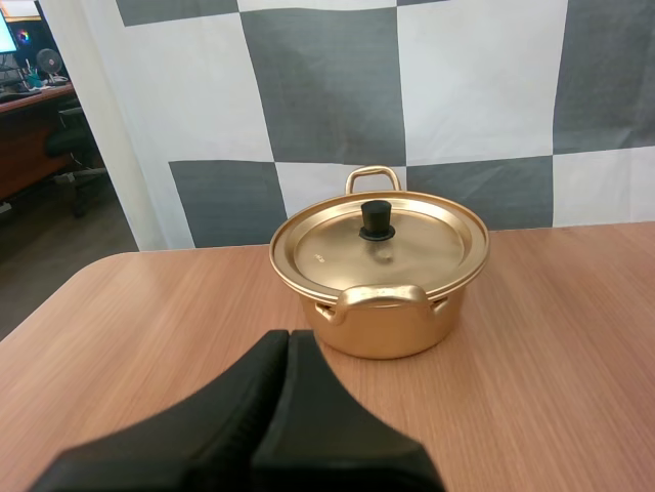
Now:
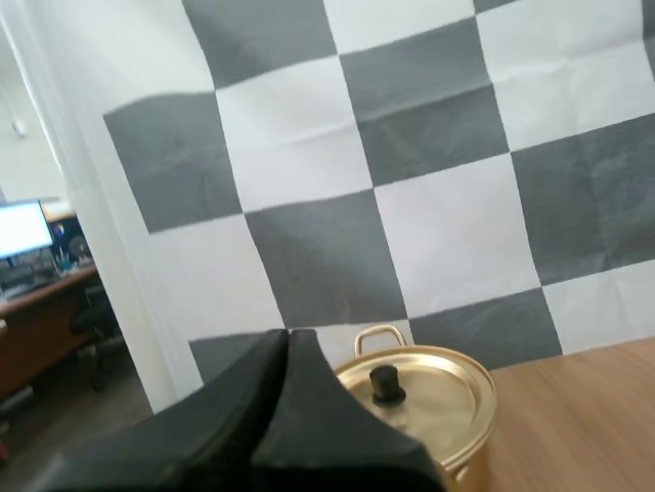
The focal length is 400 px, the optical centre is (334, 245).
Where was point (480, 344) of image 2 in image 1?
[474, 204]
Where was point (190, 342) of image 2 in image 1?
[171, 163]
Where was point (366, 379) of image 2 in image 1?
[356, 215]
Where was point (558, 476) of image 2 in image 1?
[524, 325]
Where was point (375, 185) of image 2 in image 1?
[399, 3]
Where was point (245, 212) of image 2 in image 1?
[241, 12]
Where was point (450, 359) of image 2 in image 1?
[446, 208]
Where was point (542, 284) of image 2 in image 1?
[555, 152]
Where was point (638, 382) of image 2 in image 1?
[620, 259]
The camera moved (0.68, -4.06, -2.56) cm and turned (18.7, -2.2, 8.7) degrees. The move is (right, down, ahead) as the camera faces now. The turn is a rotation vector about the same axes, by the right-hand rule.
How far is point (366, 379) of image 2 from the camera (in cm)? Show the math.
Same point in image 1: (356, 215)
Lens distortion: small
Corrected for the turn = (356, 215) rotated by (-18.7, 2.2, -8.7) degrees = (378, 343)
Disparity in y = 343 - 379 = -36 px
Pixels from centre = 343 - 245 = 98 px
Depth = (focal length · move down - pixels from centre · move ahead) / disparity = (400 · (-4.06) - 98 · (-2.56)) / (-36) = (-1624 - (-250.88)) / (-36) = -1373.12 / (-36) = 38.1 cm
